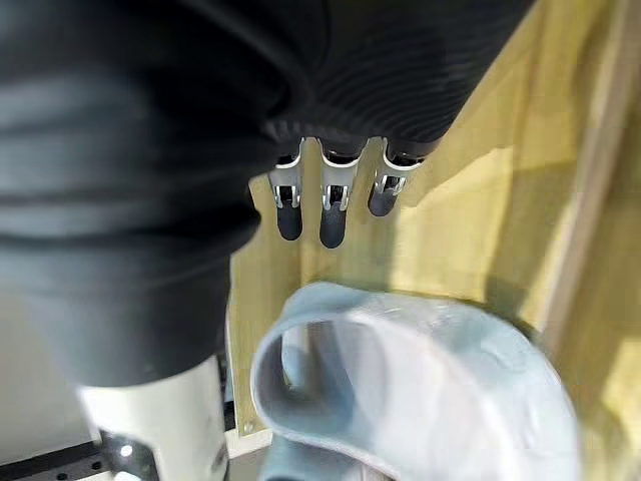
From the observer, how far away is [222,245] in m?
0.054

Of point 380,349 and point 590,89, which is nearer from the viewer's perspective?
point 590,89

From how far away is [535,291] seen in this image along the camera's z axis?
0.126 m

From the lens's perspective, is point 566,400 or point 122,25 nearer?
point 122,25

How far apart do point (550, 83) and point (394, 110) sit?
0.072m

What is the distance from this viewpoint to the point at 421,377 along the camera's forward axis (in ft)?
0.511

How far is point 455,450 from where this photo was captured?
0.479ft

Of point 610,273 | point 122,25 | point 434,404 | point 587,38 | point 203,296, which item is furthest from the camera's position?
point 434,404

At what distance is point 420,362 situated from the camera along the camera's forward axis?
6.17 inches

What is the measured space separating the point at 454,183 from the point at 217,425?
0.121 metres

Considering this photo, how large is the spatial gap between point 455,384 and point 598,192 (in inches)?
3.79

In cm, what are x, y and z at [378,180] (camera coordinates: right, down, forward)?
(2.9, -3.2, 13.2)

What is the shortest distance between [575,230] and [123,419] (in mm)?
148

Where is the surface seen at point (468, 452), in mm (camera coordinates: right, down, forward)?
(73, 93, 141)

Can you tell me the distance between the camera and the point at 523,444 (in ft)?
0.403

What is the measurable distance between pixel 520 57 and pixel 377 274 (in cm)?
11.0

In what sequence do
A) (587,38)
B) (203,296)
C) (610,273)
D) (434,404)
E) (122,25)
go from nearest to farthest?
(122,25)
(203,296)
(587,38)
(610,273)
(434,404)

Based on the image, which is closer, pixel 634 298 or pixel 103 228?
pixel 103 228

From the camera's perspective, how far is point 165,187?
43 millimetres

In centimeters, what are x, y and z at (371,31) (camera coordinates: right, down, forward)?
(0.8, -3.2, 4.3)

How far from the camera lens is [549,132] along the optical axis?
10.4 cm

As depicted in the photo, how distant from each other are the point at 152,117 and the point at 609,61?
0.129 m

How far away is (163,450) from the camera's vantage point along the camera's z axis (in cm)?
5.6
